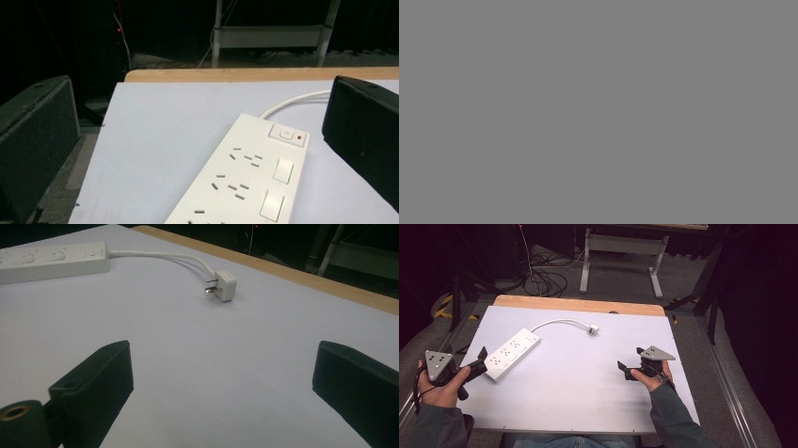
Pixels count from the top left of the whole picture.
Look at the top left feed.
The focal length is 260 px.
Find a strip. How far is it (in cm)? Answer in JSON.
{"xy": [244, 188], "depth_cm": 23.5}
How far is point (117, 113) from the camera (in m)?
0.384
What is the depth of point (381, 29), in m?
2.356
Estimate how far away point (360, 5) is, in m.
2.248
